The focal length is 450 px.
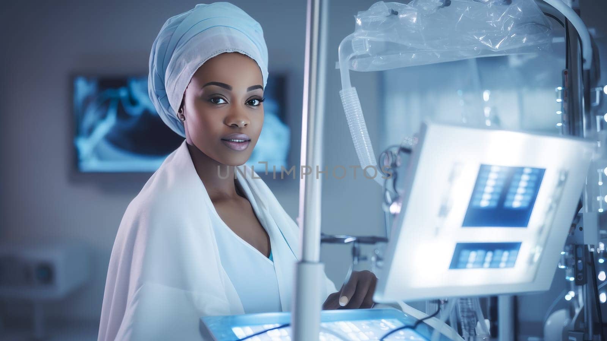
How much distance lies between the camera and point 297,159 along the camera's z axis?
261 centimetres

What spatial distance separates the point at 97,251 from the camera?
2.57 metres

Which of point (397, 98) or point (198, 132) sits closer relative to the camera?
point (198, 132)

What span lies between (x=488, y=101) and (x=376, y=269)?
2.19 metres

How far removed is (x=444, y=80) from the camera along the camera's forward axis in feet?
8.47

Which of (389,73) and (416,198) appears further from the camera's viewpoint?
(389,73)

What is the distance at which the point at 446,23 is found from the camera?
78 centimetres

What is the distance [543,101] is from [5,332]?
10.5 ft

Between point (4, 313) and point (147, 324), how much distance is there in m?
2.29

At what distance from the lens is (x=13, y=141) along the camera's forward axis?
2.59 metres

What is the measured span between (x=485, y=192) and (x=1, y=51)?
2975 millimetres

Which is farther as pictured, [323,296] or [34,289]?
[34,289]

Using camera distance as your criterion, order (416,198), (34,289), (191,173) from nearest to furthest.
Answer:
(416,198)
(191,173)
(34,289)

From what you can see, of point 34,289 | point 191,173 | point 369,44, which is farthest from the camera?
point 34,289

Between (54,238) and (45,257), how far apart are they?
300 millimetres

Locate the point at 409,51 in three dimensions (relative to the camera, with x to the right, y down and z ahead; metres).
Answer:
(0.19, -0.22, 0.82)

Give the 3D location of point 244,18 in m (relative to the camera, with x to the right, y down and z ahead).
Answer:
(-0.14, -0.36, 1.06)

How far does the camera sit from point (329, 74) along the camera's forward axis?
2.59 meters

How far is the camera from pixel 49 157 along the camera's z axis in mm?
2586

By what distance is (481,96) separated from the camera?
976 mm

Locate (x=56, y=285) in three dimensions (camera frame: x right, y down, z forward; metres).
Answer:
(-1.29, 0.60, 2.35)

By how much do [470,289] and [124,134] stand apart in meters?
2.36

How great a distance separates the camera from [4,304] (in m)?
2.52
